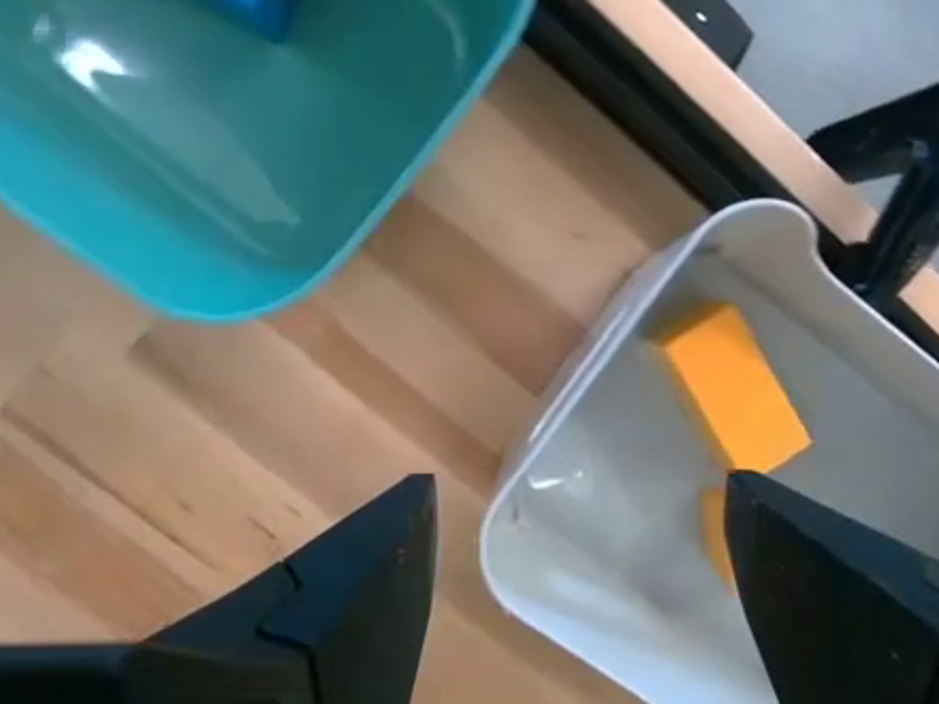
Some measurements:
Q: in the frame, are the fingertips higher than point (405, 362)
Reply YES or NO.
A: NO
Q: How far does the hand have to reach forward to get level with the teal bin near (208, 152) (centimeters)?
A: 16.5 cm
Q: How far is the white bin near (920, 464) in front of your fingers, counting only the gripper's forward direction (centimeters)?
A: 16.2 cm
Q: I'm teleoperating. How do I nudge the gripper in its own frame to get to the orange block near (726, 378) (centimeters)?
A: 6.1 cm to the right, 2.9 cm down and 13.4 cm forward
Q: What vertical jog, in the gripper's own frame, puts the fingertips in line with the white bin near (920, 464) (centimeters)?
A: 7.8 cm down
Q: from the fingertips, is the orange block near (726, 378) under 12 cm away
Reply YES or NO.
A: NO
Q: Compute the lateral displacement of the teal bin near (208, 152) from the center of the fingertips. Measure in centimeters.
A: 12.5 cm to the left
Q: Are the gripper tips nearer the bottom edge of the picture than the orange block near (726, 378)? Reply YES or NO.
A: YES
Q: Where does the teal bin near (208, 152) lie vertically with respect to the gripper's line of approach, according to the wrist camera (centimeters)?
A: 4.6 cm up
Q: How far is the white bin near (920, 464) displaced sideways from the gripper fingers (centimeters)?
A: 15.5 cm to the right
